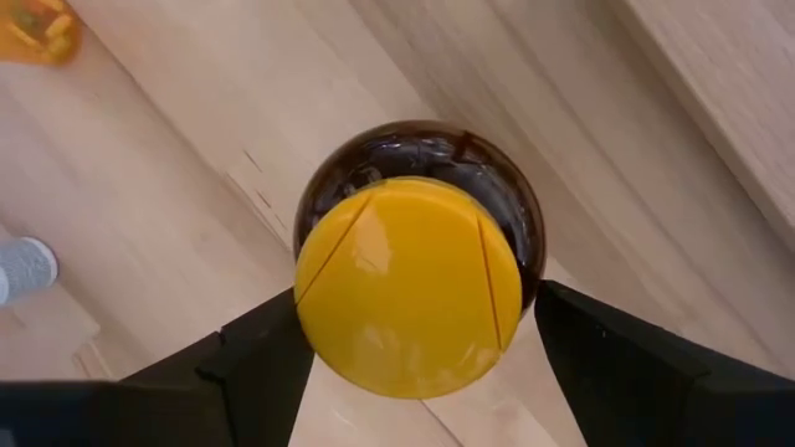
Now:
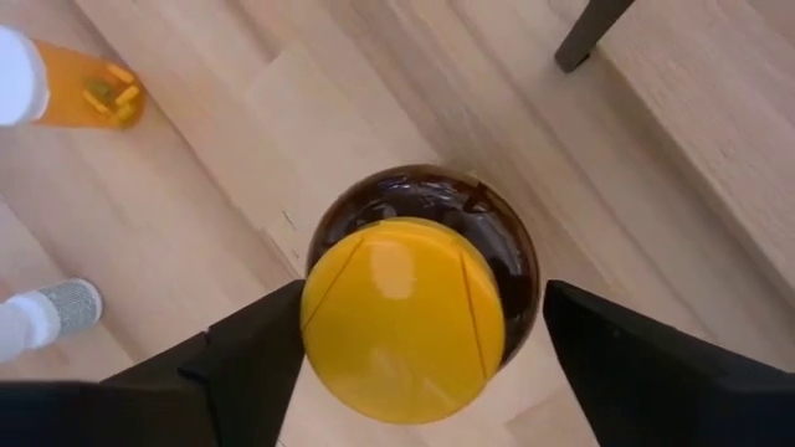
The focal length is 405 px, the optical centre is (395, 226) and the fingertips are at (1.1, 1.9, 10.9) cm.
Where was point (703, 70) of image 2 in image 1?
out of view
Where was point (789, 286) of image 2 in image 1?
[790, 226]
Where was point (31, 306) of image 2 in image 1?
out of view
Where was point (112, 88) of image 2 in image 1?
[40, 18]
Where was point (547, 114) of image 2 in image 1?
[530, 39]
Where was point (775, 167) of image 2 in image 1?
[774, 83]
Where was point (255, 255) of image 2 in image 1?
[218, 200]
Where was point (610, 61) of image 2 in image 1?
out of view
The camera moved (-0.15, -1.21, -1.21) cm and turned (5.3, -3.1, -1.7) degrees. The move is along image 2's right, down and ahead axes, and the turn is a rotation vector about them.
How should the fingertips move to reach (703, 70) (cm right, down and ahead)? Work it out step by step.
Same point in image 1: out of view, so can't triangulate
Depth ≈ 14.8 cm
Right of the camera ≈ 11.4 cm
Down from the camera ≈ -5.8 cm
Offset = (right, down, depth) - fingertips = (11.4, -5.8, 14.8) - (1.1, 1.9, 10.9) = (10.3, -7.7, 3.9) cm
Would the fingertips close on that exact spot? no
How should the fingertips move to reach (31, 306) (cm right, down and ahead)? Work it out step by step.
Same point in image 1: out of view, so can't triangulate
Depth ≈ 23.6 cm
Right of the camera ≈ -21.5 cm
Down from the camera ≈ 4.7 cm
Offset = (right, down, depth) - fingertips = (-21.5, 4.7, 23.6) - (1.1, 1.9, 10.9) = (-22.6, 2.8, 12.7) cm
Would the fingertips close on that exact spot? no
